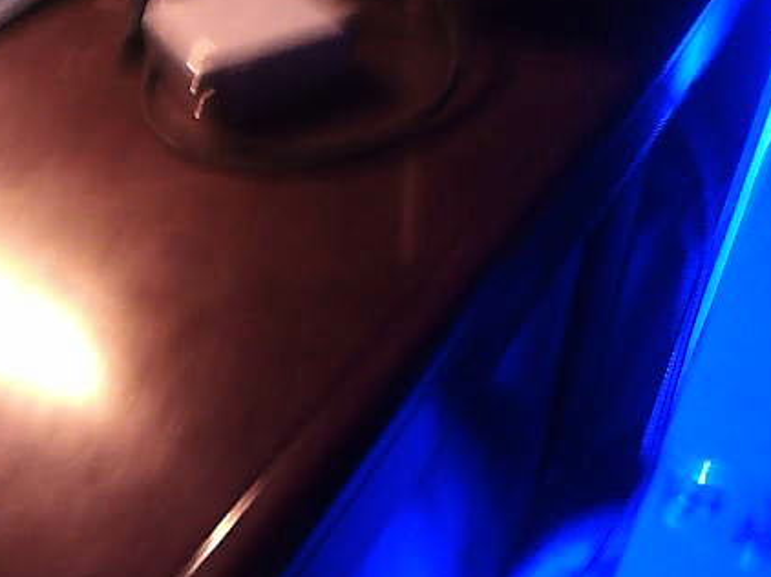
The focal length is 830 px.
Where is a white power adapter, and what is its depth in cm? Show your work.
Position in the image: (254, 37)
Opposite edges: (161, 62), (350, 16)
Size in the image = √((350 − 161)² + (62 − 16)²) = 195 px
True size ≈ 9.1 cm
Depth = focal length × true size ÷ size in the image = 830 × 9.1 ÷ 195 = 38.7 cm
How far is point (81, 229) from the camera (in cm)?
32.0
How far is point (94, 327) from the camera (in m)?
0.276
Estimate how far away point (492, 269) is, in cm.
29.4
